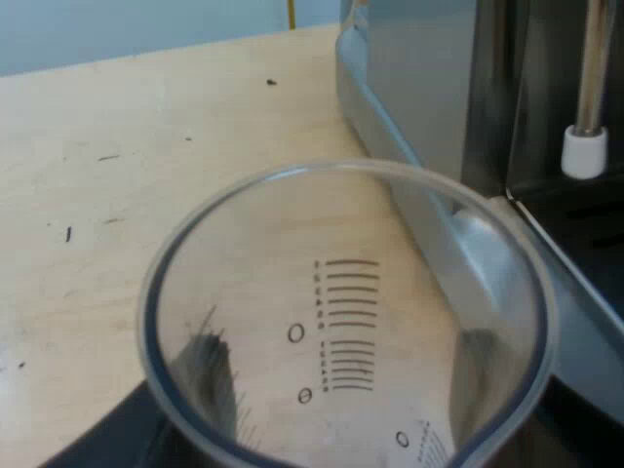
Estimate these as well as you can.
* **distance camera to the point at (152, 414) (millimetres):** 85
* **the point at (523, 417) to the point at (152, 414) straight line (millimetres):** 53
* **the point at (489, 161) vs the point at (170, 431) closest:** point at (170, 431)
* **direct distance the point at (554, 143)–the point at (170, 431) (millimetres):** 179
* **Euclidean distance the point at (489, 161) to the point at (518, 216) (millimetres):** 23
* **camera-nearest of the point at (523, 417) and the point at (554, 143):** point at (523, 417)
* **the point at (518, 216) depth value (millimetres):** 219
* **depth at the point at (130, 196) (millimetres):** 332
